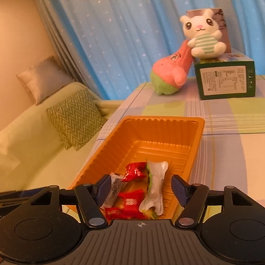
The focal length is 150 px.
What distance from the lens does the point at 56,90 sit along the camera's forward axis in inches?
47.69

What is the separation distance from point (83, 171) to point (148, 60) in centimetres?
82.4

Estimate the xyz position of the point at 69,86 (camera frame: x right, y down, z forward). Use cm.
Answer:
(-57.6, -41.8, 127.2)

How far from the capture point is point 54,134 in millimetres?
1175

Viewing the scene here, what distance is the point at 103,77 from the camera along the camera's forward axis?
1285 mm

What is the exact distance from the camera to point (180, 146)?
0.35 meters

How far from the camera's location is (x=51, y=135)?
3.788 ft

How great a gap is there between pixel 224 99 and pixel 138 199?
0.40 metres

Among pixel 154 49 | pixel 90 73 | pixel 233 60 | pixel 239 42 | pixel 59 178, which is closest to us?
pixel 233 60

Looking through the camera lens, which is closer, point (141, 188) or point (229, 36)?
point (141, 188)

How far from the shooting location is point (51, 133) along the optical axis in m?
1.15

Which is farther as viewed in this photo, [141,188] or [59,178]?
[59,178]

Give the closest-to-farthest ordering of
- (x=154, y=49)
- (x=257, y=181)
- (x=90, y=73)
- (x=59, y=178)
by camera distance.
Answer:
(x=257, y=181)
(x=154, y=49)
(x=59, y=178)
(x=90, y=73)

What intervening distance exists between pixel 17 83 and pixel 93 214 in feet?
5.20

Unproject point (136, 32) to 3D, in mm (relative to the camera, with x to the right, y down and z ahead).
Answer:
(14, -611, 785)

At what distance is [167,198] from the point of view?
25.7 centimetres

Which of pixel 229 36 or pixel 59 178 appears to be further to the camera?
pixel 59 178

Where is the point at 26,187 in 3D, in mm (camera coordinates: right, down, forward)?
(-909, 448, 1004)

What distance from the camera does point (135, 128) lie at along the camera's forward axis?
40.3 cm

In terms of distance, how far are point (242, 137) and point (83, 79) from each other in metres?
1.43

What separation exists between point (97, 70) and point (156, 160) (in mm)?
1168

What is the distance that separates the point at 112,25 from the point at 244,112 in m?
0.97

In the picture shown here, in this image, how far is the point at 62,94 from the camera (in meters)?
1.21
